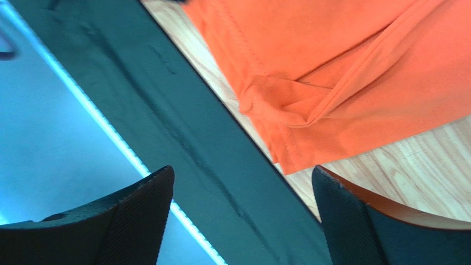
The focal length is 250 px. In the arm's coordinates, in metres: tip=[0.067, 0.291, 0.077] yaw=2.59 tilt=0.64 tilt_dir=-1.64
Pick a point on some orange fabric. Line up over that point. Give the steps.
Orange fabric: pixel (354, 73)
Going straight down, the gripper lands at: (272, 134)
Error right in the image ≈ 0.059 m
Error up in the image ≈ 0.051 m
Image right, in the arm's axes = (cos(yaw), sin(yaw)) = (cos(2.59), sin(2.59)) = (-0.852, 0.524)
Image up, in the arm's axes = (-sin(yaw), cos(yaw)) = (-0.524, -0.852)
Move = error right * image right + error up * image up = 0.059 * (-0.852, 0.524) + 0.051 * (-0.524, -0.852) = (-0.077, -0.013) m
New position = tip + move = (0.067, 0.291) + (-0.077, -0.013) = (-0.010, 0.278) m
Length of the move = sqrt((-0.077)^2 + (-0.013)^2) = 0.078 m
Already lined up (within 0.02 m)? 0.078 >= 0.02, so no
